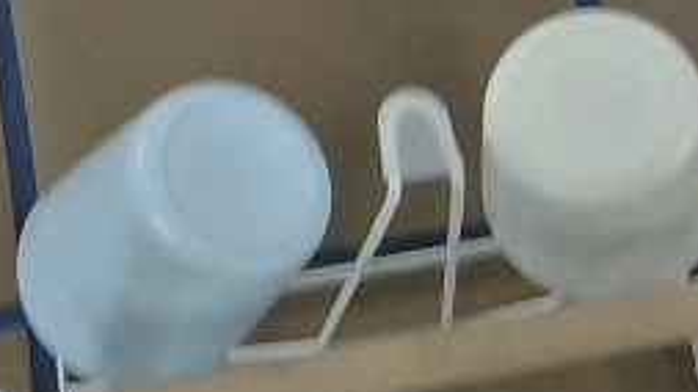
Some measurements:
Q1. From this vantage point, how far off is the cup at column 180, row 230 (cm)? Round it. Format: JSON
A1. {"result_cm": 32}

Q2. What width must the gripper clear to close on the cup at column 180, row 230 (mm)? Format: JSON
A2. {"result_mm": 63}

